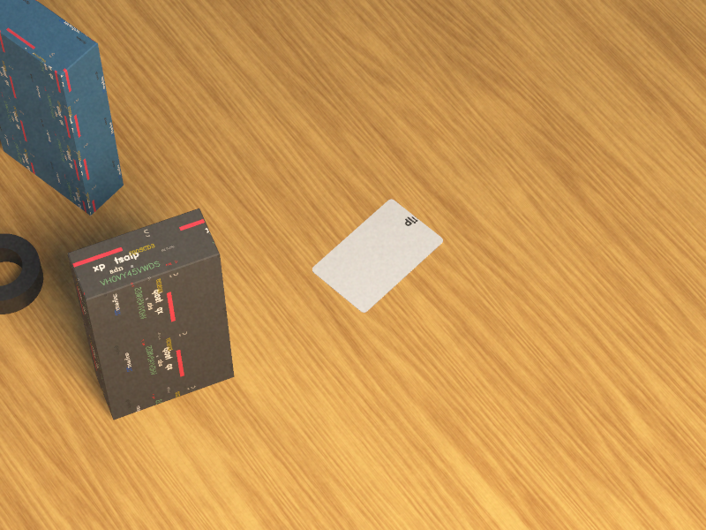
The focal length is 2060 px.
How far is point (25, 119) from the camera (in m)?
1.480
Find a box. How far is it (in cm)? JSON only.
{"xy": [154, 313], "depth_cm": 134.2}
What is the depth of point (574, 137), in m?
1.561
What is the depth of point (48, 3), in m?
1.631
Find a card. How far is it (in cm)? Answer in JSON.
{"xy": [377, 255], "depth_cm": 150.6}
